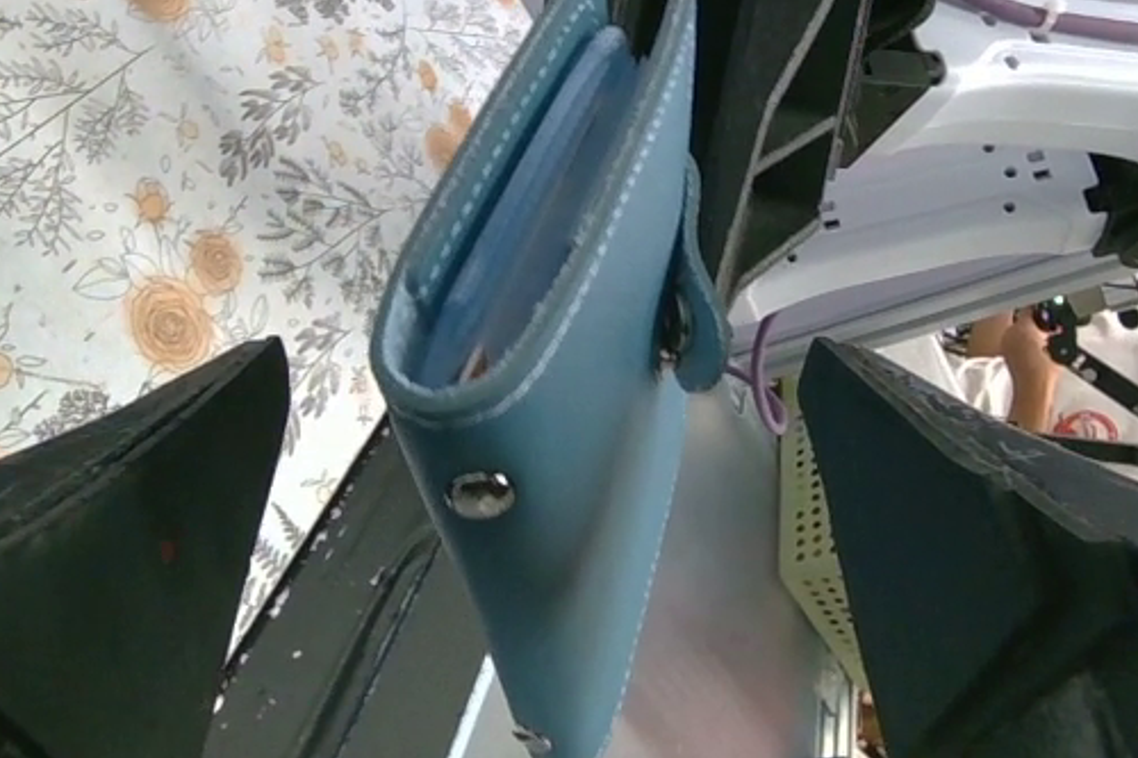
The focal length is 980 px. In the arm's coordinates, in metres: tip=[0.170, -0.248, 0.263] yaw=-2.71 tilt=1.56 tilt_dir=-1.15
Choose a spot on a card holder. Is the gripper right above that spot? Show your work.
Card holder: at (551, 333)
Going straight down, the gripper lands at: (552, 365)
Error right in the image ≈ -0.040 m
Error up in the image ≈ -0.028 m, ignoring height (the point only appears above the landing spot because of the viewpoint)
Image right, in the arm's axes = (cos(yaw), sin(yaw)) = (cos(-2.71), sin(-2.71)) = (-0.908, -0.418)
Image up, in the arm's axes = (-sin(yaw), cos(yaw)) = (0.418, -0.908)
Move = error right × image right + error up × image up = -0.040 × (-0.908, -0.418) + (-0.028) × (0.418, -0.908) = (0.025, 0.042) m
Target = tip + move = (0.170, -0.248) + (0.025, 0.042) = (0.195, -0.206) m
Distance to move = √(0.025² + 0.042²) = 0.049 m
Lined up (within 0.02 m)? 0.049 ≥ 0.02, so no
